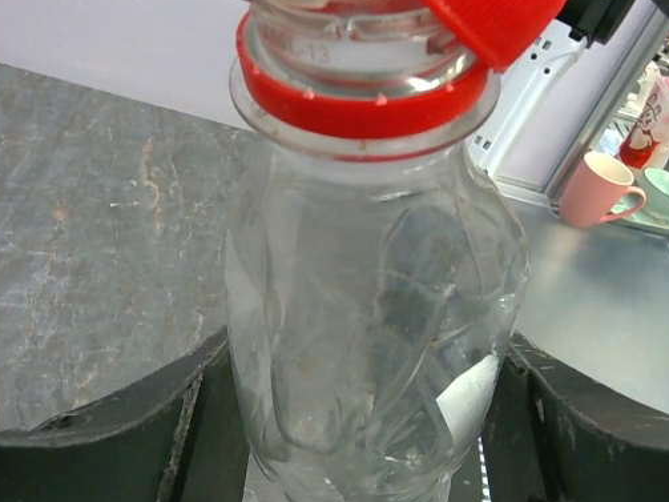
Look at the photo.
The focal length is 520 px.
From the look of it, the pink mug at (x=600, y=180) is 787 millimetres from the camera.
The pink mug at (x=600, y=180) is roughly 114 millimetres across.
